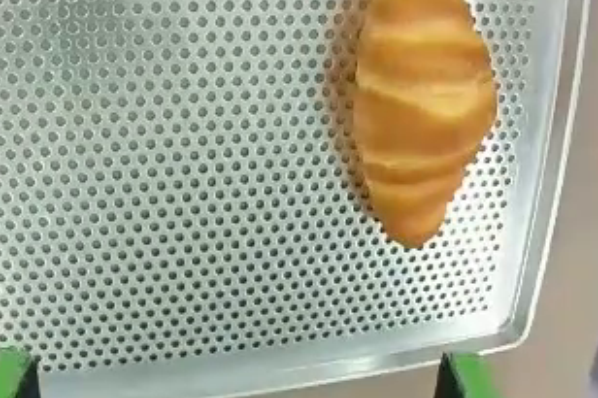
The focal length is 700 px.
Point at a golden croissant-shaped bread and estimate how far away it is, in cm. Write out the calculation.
Pixel: (426, 96)
Edge pixels: (354, 96), (496, 96)
Size in the image = 496 − 354 = 142 px
Actual size ≈ 6.5 cm
Distance from the camera = focal length × actual size / size in the image = 700 × 6.5 / 142 = 32.0 cm
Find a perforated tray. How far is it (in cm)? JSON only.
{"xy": [55, 14], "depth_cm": 29.2}
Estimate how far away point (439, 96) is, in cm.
29.3
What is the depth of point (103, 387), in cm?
35.9
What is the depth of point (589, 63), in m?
0.365
